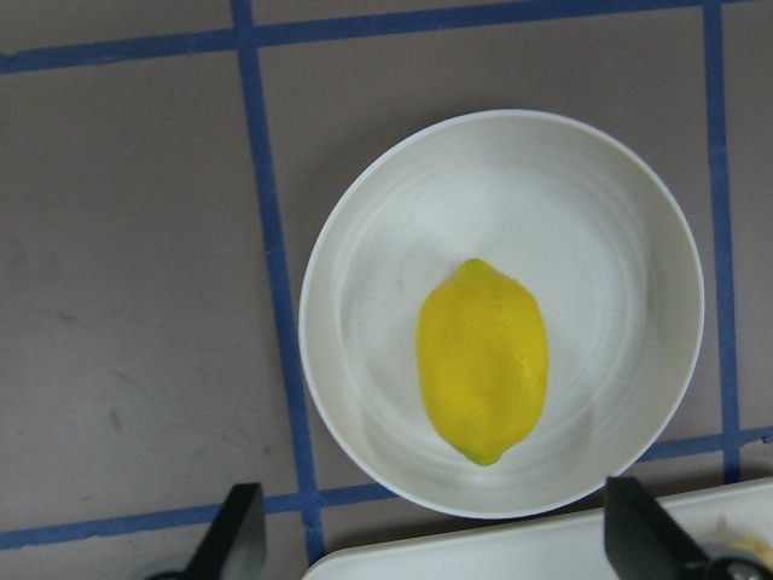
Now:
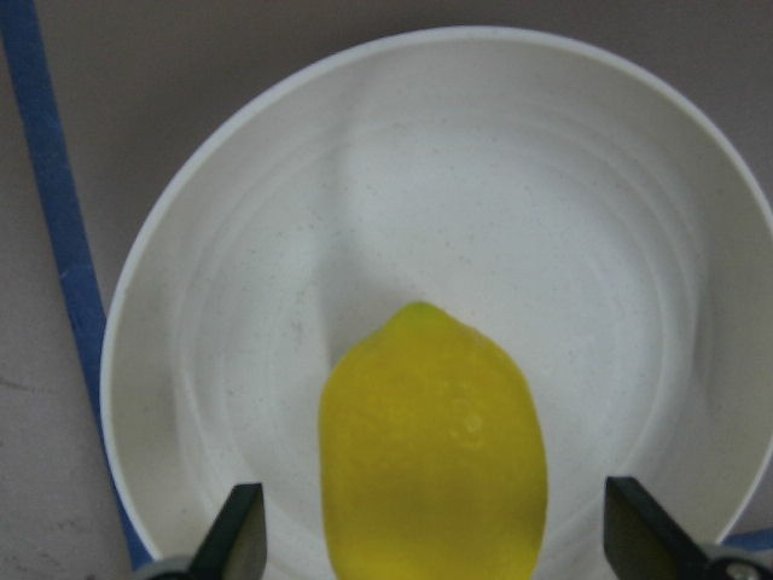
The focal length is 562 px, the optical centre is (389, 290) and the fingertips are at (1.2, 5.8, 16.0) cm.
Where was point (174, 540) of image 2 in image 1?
[334, 414]
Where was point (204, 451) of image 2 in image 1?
[344, 360]
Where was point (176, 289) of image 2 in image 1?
[336, 259]
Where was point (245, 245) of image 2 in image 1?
[372, 234]
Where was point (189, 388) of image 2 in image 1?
[337, 319]
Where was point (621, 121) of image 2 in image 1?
[589, 159]
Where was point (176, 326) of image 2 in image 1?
[334, 280]
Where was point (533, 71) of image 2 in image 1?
[537, 133]
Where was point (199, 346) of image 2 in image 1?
[344, 294]
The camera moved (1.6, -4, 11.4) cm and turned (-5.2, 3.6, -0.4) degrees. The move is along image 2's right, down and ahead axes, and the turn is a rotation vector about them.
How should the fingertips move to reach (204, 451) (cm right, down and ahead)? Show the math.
Same point in image 1: (344, 360)
Lens distortion: small
Corrected for the turn = (344, 360) rotated by (5.2, -3.6, 0.4) degrees = (308, 308)
Shift in y = 308 − 451 = -143 px
Pixels from centre = 308 − 290 = 18 px
Depth = (focal length × move down − pixels from centre × move ahead) / shift = (562 × (-4) − 18 × 11.4) / (-143) = (-2248 − 205.2) / (-143) = -2453.2 / (-143) = 17.2 cm
Right of the camera = (x − centre x) × depth / focal length = (204 − 389) × 17.2 / 562 = -5.7 cm
Down from the camera = (y − centre y) × depth / focal length = (451 − 290) × 17.2 / 562 = 4.9 cm
From the fingertips = (right, down, depth) − fingertips = (-5.7, 4.9, 17.2) − (1.2, 5.8, 16.0) = (-6.9, -0.9, 1.2) cm
Between the fingers? no
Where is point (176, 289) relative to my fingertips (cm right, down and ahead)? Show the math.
Same point in image 1: (336, 259)
Lens distortion: small
Corrected for the turn = (336, 259) rotated by (5.2, -3.6, 0.4) degrees = (300, 206)
Shift in x = 300 − 176 = 124 px
Pixels from centre = 300 − 389 = -89 px
Depth = (focal length × move right − pixels from centre × move ahead) / shift = (562 × 1.6 − (-89) × 11.4) / 124 = (899.2 − (-1014.6)) / 124 = 1913.8 / 124 = 15.4 cm
Right of the camera = (x − centre x) × depth / focal length = (176 − 389) × 15.4 / 562 = -5.8 cm
Down from the camera = (y − centre y) × depth / focal length = (289 − 290) × 15.4 / 562 = 0.0 cm
From the fingertips = (right, down, depth) − fingertips = (-5.8, 0.0, 15.4) − (1.2, 5.8, 16.0) = (-7.0, -5.8, -0.6) cm
Between the fingers? no
